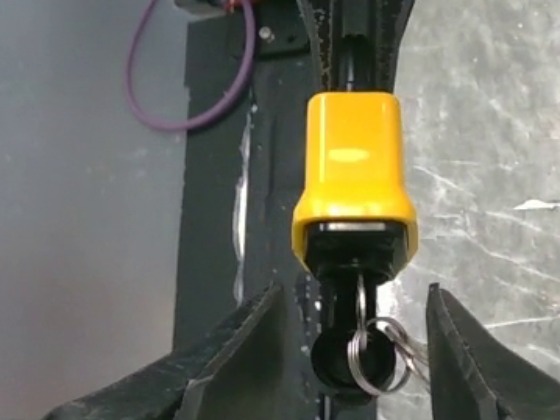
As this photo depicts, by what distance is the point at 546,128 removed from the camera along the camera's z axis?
1.393 feet

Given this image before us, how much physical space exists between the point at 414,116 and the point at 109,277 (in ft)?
0.896

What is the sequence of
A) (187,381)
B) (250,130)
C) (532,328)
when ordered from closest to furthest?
(187,381) < (532,328) < (250,130)

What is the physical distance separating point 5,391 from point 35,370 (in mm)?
29

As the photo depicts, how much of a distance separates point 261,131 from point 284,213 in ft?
0.242

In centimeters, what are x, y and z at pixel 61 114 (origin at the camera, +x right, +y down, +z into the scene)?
(-19.4, -8.5, 59.0)

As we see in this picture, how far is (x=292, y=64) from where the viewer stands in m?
0.518

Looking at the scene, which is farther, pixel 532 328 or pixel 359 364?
pixel 532 328

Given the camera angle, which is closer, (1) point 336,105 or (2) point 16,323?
(1) point 336,105

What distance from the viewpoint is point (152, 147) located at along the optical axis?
0.541m

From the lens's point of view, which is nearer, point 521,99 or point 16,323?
point 521,99

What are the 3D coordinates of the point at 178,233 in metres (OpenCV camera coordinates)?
(-0.079, 0.019, 0.505)

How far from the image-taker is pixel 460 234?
42.4cm

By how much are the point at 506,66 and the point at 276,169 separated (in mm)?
195

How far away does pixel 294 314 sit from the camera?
450 millimetres

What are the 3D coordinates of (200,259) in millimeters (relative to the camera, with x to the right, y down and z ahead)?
(-60, 39, 488)

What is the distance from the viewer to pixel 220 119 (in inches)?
20.60

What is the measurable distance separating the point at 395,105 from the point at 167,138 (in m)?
0.412

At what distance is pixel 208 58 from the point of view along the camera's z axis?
21.55 inches

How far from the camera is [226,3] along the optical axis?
21.77 inches

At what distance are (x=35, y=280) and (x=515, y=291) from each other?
0.387 m

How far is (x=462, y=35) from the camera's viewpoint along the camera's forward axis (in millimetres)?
474

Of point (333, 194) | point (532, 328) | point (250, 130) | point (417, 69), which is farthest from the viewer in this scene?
point (250, 130)
